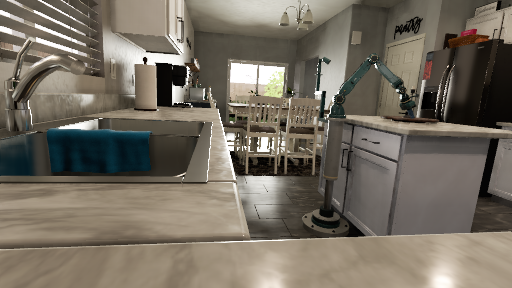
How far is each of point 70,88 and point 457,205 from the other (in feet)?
7.32

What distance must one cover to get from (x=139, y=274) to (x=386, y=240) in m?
0.21

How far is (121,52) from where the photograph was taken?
1691 mm

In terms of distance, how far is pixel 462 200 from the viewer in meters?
1.65

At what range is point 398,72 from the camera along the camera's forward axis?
14.331 feet

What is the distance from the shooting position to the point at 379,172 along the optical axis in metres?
1.72

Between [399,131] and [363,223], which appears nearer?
[399,131]

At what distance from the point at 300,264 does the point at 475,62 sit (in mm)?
3798

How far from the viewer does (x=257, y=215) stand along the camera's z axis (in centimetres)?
232.2

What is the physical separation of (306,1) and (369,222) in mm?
4111

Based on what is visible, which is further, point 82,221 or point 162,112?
point 162,112

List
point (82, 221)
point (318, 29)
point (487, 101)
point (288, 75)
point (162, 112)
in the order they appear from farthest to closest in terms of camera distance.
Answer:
1. point (288, 75)
2. point (318, 29)
3. point (487, 101)
4. point (162, 112)
5. point (82, 221)

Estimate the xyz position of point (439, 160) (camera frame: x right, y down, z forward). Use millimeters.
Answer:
(1109, 100, 1566)

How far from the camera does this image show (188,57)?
5.86 m

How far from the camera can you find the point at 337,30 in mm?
5092

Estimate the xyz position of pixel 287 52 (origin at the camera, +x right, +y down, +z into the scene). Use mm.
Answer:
(926, -2691, 7623)

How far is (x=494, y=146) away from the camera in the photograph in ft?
9.88

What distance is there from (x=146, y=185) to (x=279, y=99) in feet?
10.08

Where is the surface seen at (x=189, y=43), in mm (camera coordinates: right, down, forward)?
(-1531, -2313, 5966)

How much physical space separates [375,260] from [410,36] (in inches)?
193.12

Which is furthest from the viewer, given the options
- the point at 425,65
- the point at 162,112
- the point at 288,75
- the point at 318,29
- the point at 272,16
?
the point at 288,75

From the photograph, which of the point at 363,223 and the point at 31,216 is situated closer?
the point at 31,216

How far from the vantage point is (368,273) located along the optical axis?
0.641ft
